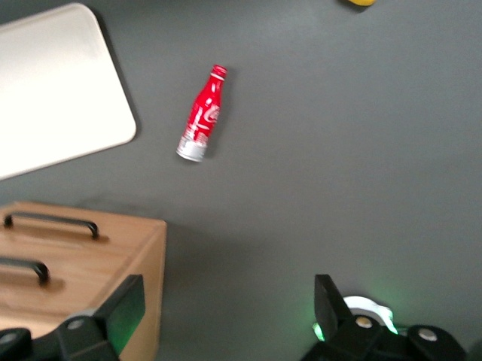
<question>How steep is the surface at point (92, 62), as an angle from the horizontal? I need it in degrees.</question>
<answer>~0°.</answer>
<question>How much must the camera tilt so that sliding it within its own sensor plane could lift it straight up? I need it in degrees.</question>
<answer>~76°.</answer>
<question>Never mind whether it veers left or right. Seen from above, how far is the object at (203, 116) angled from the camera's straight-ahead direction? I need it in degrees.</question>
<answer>~20°.</answer>
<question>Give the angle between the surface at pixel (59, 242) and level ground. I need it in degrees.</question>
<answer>~89°.</answer>
